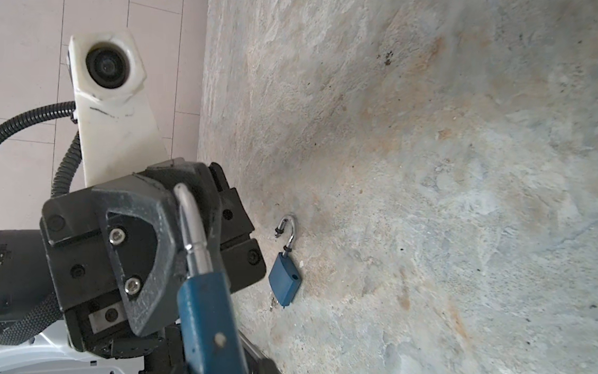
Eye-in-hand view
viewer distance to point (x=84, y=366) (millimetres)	386
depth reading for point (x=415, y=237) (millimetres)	303
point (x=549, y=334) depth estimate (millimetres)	233
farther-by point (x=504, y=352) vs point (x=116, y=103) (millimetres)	78
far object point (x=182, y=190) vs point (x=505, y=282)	point (x=505, y=282)
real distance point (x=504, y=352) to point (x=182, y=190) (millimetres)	232
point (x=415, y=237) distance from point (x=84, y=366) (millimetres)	389
